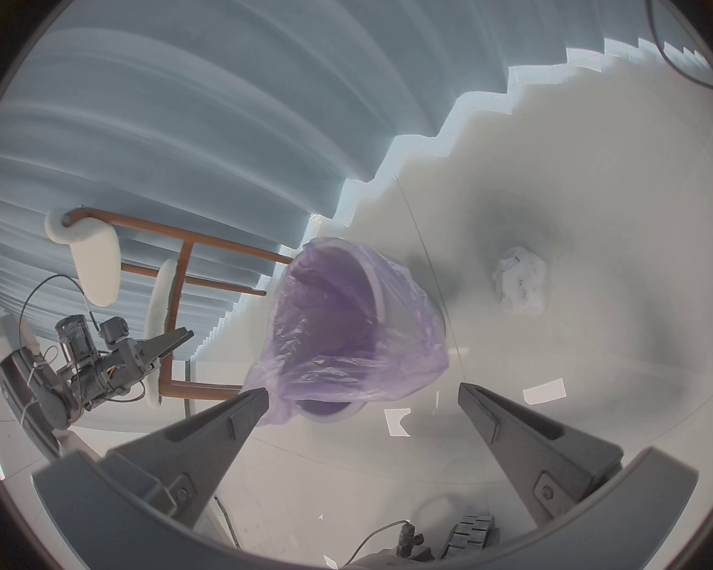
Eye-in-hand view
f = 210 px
Question: Please determine how far apart pixel [354, 215] and pixel [431, 255] are. [centimeters] Use a full sentence.
Answer: Going straight from pixel [354, 215] to pixel [431, 255] covers 30 cm.

Question: I'd like to know the distance between pixel [247, 214] and pixel [542, 216]. [centimeters] Use a full sentence.
Answer: The distance of pixel [247, 214] from pixel [542, 216] is about 72 cm.

Question: Depth-wise, pixel [431, 255] or pixel [354, 215]: which comes first? Use a full sentence.
Answer: Comparing pixel [431, 255] with pixel [354, 215], the nearer to the camera is pixel [431, 255].

Question: how far away is pixel [215, 282] from the camera in this shot
[centimeters] Use a full sentence.
Answer: Measured from the camera, pixel [215, 282] is 75 cm away.

Question: camera to pixel [542, 216] distance pls
[centimeters] Use a full sentence.
Answer: Along the camera's viewing axis, pixel [542, 216] is 26 cm out.

